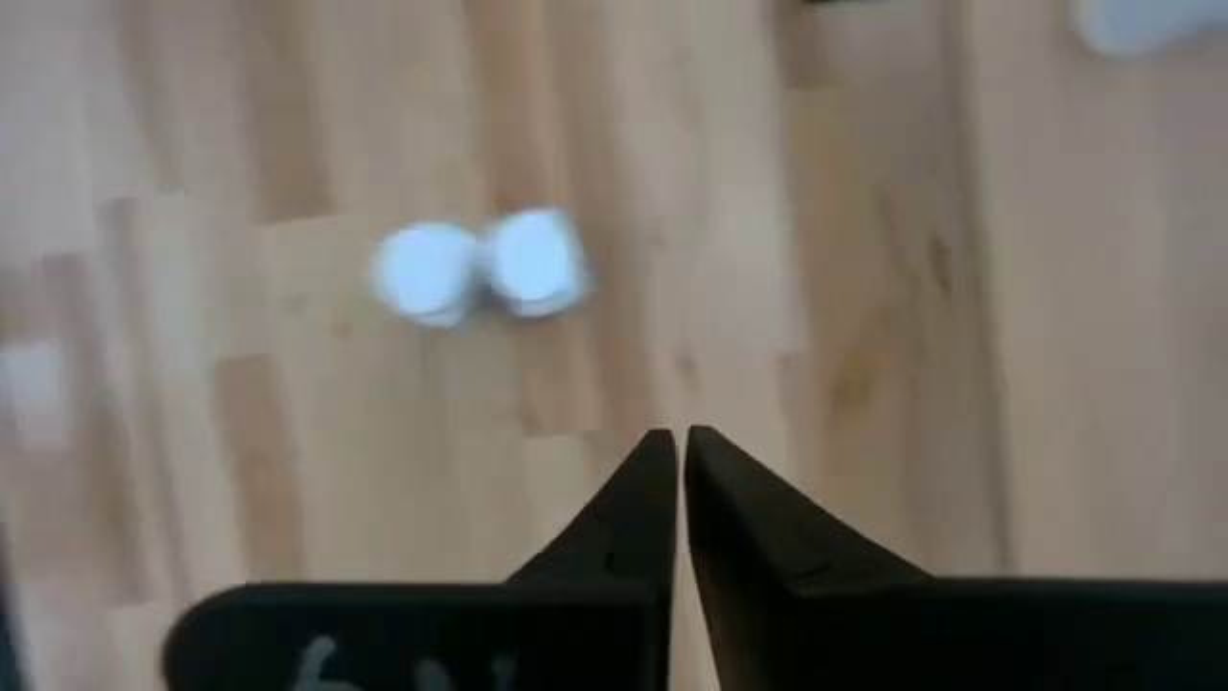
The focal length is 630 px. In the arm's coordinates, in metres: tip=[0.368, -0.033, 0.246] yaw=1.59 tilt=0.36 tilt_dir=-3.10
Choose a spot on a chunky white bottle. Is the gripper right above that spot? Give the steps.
Chunky white bottle: at (1119, 35)
Where the gripper would land: (644, 383)
Gap right in the image ≈ 0.150 m
Gap up in the image ≈ 0.122 m
Image right, in the arm's axes = (cos(yaw), sin(yaw)) = (cos(1.59), sin(1.59)) = (-0.019, 1.000)
Image up, in the arm's axes = (-sin(yaw), cos(yaw)) = (-1.000, -0.019)
Move = gap right × image right + gap up × image up = 0.150 × (-0.019, 1.000) + 0.122 × (-1.000, -0.019) = (-0.125, 0.148) m
Target = tip + move = (0.368, -0.033) + (-0.125, 0.148) = (0.243, 0.115) m
Distance to move = √((-0.125)² + 0.148²) = 0.194 m
Lined up (within 0.02 m)? 0.194 ≥ 0.02, so no
